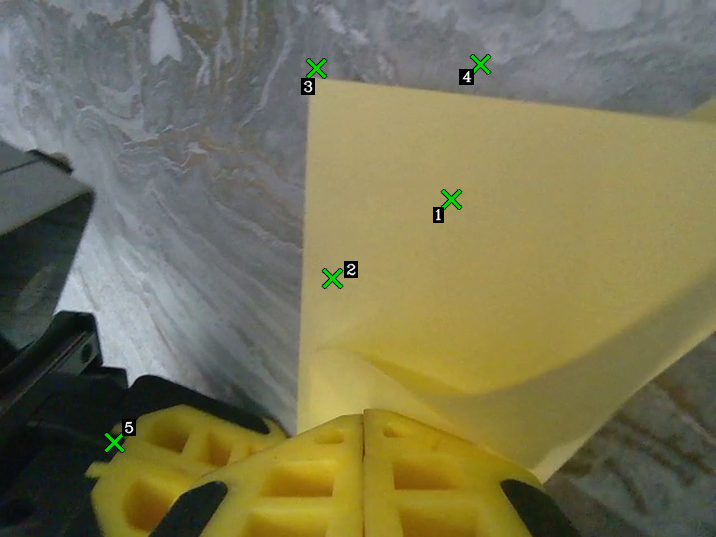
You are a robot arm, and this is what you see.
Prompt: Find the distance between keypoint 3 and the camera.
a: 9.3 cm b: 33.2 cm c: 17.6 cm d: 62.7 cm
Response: a

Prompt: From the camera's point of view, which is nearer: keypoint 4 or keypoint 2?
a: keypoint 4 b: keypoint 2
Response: a

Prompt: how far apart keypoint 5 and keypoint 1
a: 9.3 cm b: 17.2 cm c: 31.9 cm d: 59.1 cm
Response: a

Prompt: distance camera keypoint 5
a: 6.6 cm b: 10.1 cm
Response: b

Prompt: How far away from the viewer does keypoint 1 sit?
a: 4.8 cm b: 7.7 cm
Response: b

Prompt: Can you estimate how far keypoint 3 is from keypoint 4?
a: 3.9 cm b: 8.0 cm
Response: a

